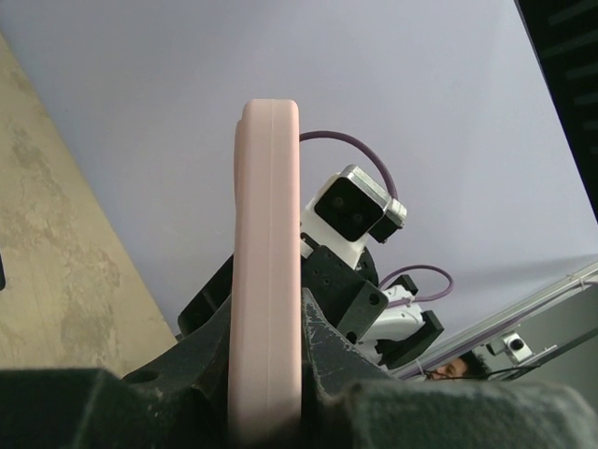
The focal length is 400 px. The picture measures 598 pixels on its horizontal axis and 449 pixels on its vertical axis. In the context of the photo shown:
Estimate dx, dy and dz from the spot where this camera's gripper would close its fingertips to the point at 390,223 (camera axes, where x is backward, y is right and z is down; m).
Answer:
(-0.138, 0.074, -0.027)

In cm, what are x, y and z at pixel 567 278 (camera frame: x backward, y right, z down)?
(-88.7, 59.6, 11.9)

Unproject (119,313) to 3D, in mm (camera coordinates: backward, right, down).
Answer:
(-632, -286, 142)

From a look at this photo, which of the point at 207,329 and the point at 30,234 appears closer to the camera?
the point at 207,329

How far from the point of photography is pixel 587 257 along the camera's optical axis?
890 millimetres

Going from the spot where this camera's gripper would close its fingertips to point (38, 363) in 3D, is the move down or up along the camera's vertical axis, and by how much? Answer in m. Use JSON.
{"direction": "down", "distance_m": 0.121}

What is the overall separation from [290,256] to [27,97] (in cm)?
80.4

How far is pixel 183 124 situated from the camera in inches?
31.08

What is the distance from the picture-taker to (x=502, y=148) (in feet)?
2.765

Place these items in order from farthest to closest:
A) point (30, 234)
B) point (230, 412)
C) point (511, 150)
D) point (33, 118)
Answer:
point (511, 150) > point (33, 118) > point (30, 234) > point (230, 412)

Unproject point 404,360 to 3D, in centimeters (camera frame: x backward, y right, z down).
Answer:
(-56.6, 14.9, 19.2)

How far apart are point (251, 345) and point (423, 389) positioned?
0.041 metres

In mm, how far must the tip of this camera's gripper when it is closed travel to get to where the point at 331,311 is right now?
129

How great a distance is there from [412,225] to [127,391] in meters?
0.851

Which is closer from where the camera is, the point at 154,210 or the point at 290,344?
the point at 290,344

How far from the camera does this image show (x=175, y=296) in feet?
2.713

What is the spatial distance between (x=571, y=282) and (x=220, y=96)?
84.7 centimetres

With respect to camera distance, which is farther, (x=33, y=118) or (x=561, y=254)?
(x=561, y=254)

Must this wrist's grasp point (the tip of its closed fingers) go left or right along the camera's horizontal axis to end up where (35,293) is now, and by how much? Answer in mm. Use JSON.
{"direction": "left", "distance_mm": 304}

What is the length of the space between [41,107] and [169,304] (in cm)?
44.1

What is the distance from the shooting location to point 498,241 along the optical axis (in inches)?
34.22

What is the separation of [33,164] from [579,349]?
130.31 inches

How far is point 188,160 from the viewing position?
2.617 ft

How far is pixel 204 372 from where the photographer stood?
73 millimetres

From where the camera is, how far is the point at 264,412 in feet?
0.212

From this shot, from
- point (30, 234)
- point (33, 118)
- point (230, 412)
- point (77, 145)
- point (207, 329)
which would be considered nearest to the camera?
point (230, 412)

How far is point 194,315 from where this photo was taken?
25.8 centimetres
